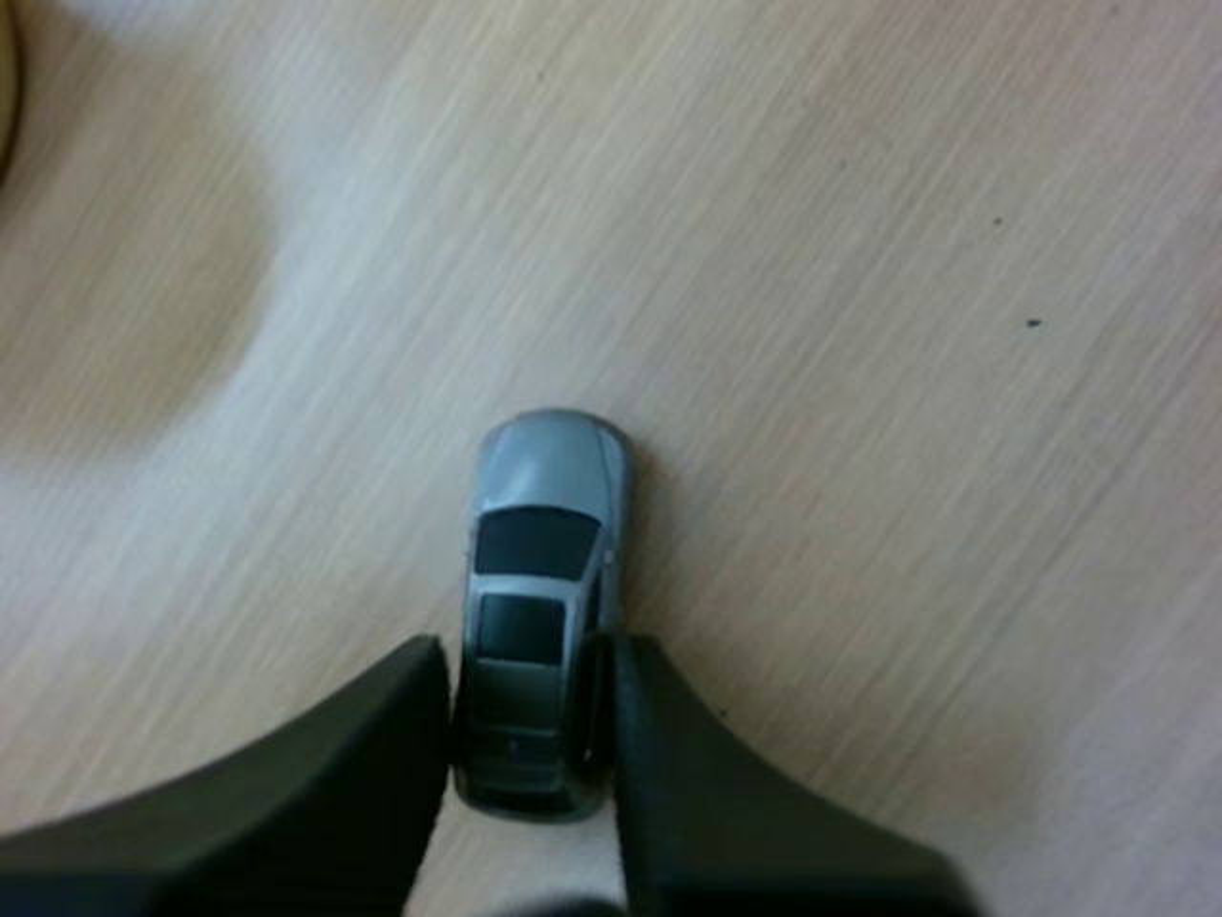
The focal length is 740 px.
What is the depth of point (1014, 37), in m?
0.125
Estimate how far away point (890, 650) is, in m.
0.117
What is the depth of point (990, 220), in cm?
12.2
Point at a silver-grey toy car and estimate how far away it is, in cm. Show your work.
Location: (545, 554)
Edge pixels: (526, 816), (560, 411)
Size in the image = √((560 - 526)² + (816 - 411)²) = 406 px
Physical size ≈ 6.2 cm
Distance = focal length × physical size / size in the image = 740 × 6.2 / 406 = 11.3 cm
